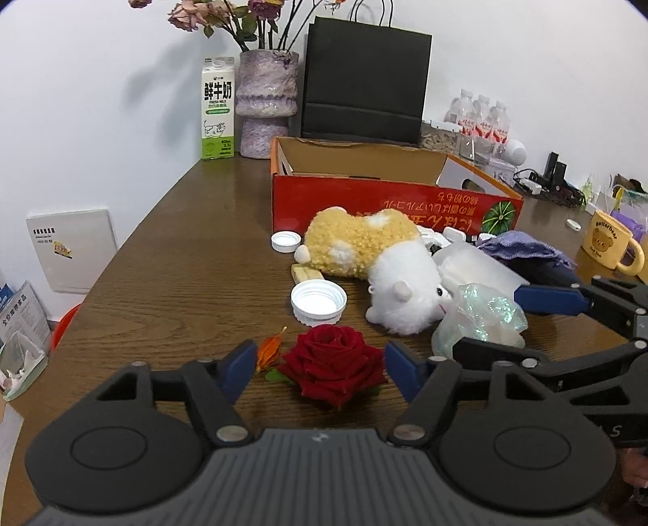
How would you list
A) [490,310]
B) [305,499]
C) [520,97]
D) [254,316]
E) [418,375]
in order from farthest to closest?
[520,97] → [254,316] → [490,310] → [418,375] → [305,499]

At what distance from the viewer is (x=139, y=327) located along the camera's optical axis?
0.200 meters

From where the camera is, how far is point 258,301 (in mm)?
241

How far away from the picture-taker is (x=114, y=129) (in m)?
0.609

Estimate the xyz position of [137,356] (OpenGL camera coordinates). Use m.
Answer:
(-0.130, -0.060, -0.179)

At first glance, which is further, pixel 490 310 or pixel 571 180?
pixel 571 180

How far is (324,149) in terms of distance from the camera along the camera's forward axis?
1.608 feet

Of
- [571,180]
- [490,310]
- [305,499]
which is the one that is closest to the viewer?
[305,499]

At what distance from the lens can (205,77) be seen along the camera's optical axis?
500 mm

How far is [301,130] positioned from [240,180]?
0.675ft

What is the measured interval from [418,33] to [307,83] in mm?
268

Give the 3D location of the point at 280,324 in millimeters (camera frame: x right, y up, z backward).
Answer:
(-31, -40, -221)

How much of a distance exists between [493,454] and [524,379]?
43 mm

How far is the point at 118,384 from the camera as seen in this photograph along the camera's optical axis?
0.248ft

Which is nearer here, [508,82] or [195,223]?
[195,223]

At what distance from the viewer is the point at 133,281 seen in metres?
0.244

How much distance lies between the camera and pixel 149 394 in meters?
0.073

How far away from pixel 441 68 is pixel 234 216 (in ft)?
2.164

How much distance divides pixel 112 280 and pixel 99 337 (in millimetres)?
77

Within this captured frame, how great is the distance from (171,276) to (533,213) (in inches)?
26.46

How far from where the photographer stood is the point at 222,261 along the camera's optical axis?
0.927ft

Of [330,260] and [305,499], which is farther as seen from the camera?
[330,260]

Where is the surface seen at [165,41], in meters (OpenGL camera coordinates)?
(-0.381, 0.564, -0.505)
